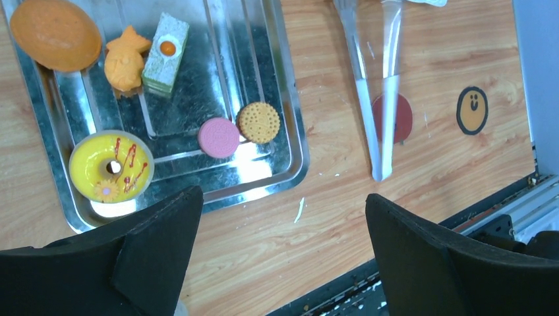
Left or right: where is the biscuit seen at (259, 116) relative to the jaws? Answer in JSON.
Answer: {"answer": "left"}
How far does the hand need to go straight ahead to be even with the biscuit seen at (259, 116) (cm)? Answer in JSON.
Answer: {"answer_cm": 16.8}
